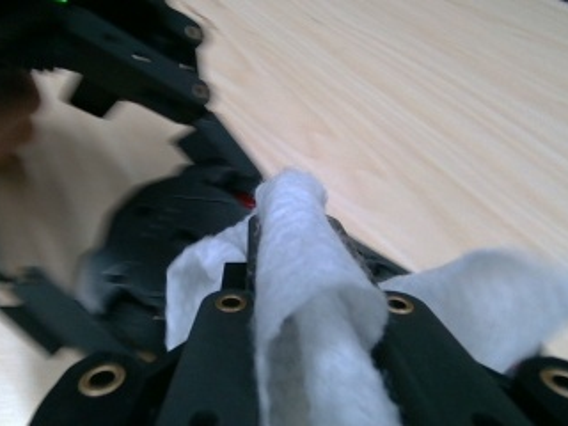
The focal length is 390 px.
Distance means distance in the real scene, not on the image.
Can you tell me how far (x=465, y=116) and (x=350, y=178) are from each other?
103 mm

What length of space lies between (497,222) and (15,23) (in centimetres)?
21.0

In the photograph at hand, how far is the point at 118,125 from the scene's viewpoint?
0.20 meters

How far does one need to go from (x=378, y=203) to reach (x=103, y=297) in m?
0.14

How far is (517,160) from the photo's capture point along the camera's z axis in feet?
0.76

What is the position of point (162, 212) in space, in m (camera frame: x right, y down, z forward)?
(-0.040, 0.000, 0.125)

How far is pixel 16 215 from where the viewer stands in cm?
15.9

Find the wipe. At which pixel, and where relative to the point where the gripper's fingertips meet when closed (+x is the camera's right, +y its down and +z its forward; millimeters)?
(311, 293), offset (5, 7, -46)

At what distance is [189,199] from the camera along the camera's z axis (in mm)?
129

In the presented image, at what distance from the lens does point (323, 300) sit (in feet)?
0.22

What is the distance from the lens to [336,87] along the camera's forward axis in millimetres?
255

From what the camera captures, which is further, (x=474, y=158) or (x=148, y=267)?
(x=474, y=158)

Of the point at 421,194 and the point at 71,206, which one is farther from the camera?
the point at 421,194

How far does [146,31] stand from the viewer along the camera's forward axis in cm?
13.2

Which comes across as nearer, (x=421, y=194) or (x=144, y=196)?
(x=144, y=196)

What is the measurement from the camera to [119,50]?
4.48 inches

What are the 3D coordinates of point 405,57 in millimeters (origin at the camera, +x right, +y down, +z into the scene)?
(89, -115, 292)

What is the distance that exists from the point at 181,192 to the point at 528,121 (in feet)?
0.77
